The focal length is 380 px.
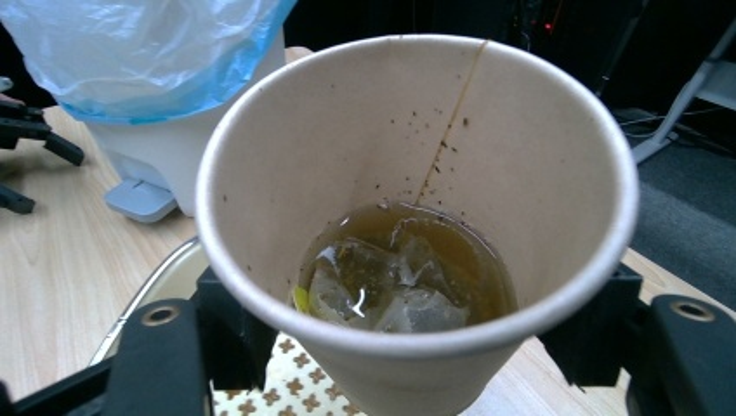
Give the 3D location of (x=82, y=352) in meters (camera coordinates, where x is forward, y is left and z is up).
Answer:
(0.288, 0.219, -0.112)

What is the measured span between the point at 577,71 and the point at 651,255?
35.06 inches

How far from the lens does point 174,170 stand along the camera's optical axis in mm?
342

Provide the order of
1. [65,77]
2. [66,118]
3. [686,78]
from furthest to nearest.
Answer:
[686,78]
[66,118]
[65,77]

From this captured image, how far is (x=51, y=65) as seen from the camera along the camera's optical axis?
27.2cm

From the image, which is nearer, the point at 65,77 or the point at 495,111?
the point at 495,111

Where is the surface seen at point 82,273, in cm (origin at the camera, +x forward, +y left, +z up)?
(34.2, 26.0, -6.0)

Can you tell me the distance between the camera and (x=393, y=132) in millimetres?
112

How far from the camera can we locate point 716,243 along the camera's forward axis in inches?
50.34

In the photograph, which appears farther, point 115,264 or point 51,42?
point 115,264

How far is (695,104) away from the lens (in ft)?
5.347

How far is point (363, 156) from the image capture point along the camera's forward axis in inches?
4.68

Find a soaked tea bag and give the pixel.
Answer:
[382, 286]

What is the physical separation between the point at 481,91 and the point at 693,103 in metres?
2.123

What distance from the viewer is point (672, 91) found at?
5.504 ft

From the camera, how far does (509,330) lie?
0.045 metres

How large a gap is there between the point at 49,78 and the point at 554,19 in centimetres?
210.2

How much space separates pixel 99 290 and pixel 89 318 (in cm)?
2.7
